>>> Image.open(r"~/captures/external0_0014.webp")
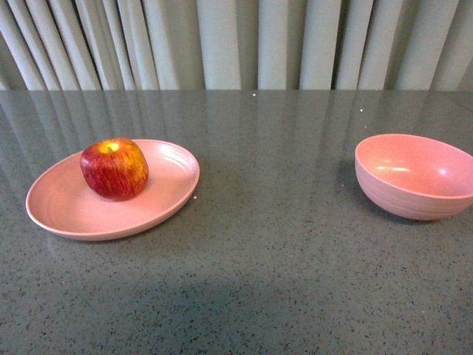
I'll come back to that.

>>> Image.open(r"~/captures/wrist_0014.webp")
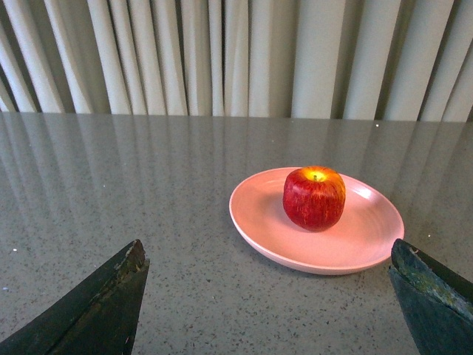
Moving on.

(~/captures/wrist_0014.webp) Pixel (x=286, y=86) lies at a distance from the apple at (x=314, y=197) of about 49 cm.
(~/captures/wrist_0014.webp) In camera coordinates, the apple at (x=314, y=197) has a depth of 30 cm.
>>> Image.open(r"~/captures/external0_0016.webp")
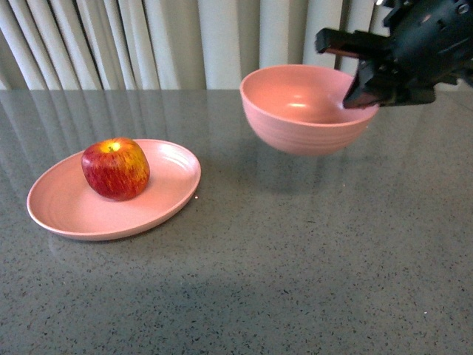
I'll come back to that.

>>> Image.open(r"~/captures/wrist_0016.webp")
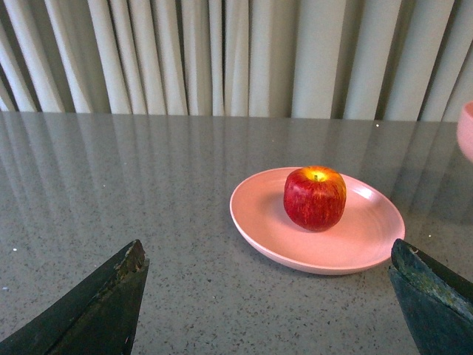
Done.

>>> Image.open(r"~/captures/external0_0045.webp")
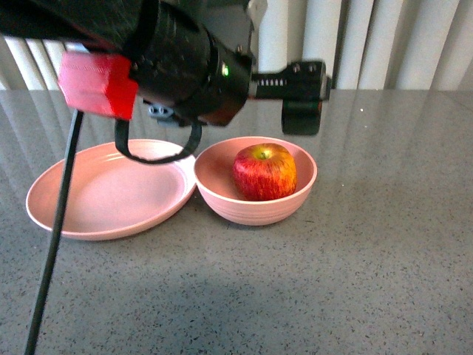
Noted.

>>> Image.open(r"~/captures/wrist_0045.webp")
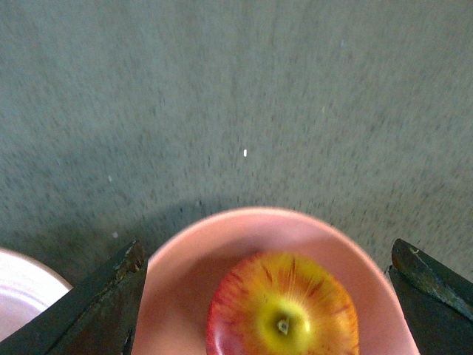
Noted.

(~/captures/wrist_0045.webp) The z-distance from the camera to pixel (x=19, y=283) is 16 cm.
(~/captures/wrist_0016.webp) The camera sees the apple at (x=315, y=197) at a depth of 30 cm.
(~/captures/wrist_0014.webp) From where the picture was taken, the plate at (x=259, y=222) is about 35 cm away.
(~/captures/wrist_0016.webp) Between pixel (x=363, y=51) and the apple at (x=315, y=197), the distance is 51 cm.
